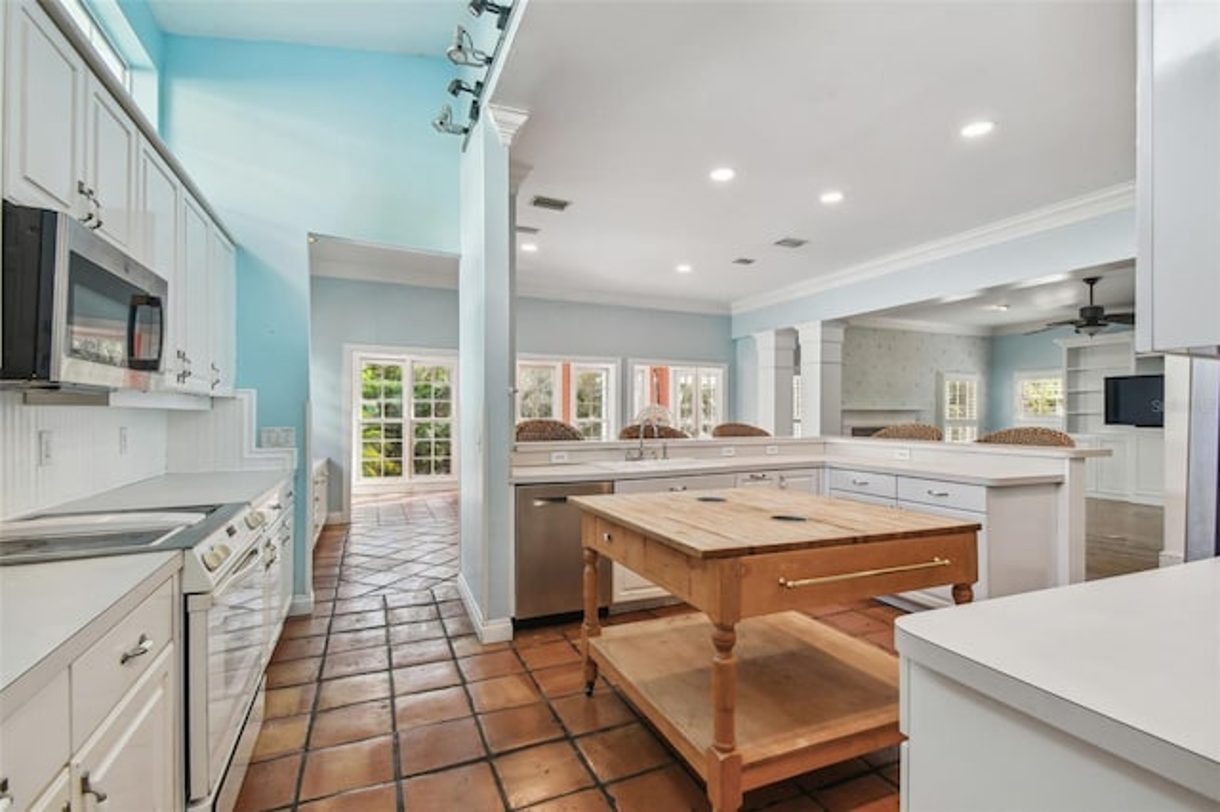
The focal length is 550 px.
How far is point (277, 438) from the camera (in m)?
3.226
